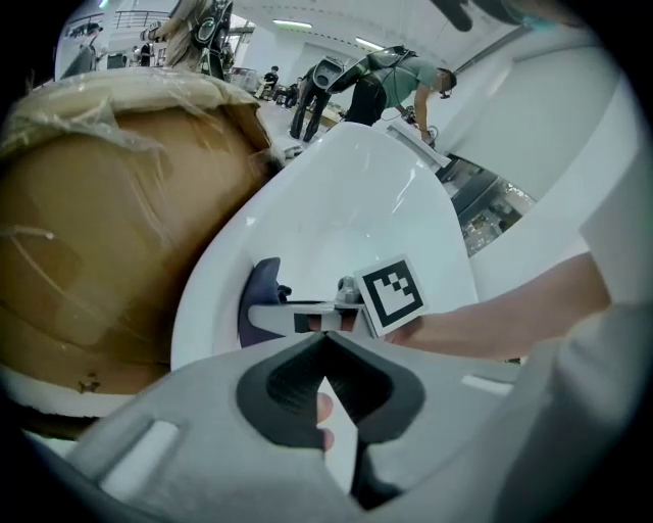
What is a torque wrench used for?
Tightening bolts to a set torque
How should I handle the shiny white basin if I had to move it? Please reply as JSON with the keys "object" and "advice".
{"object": "white basin", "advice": "Empty it first, lift it with a helper, and avoid scratching the glossy surface."}
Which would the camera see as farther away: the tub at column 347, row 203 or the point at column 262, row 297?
the tub
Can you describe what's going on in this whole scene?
A gripper is held over a glossy white basin, with someone's bare arm reaching in from the right near a square black-and-white marker. A large brown package stands on the left. In the bright room behind, several people are about, including one in a light green shirt who is bending over.
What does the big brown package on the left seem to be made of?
Cardboard with clear plastic on it
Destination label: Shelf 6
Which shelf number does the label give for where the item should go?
The label says it should go on shelf 6.
